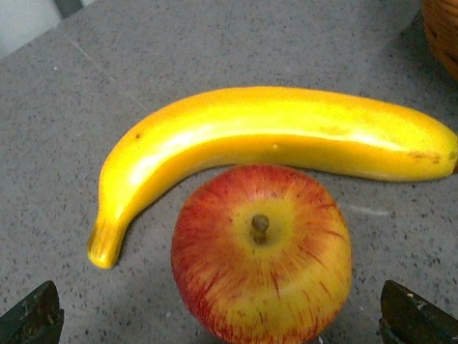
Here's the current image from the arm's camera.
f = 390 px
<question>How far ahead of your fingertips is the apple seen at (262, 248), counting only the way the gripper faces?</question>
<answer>3.1 cm.</answer>
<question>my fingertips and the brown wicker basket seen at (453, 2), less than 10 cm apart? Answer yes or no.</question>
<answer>No.</answer>
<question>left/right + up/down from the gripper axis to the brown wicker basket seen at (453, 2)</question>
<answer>Right by 11.8 cm / up by 6.2 cm.</answer>
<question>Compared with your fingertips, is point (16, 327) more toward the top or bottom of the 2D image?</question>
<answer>Bottom.</answer>
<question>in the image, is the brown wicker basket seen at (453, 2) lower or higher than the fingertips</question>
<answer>Higher.</answer>
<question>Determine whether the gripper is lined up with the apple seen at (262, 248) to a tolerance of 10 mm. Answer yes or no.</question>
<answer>No.</answer>
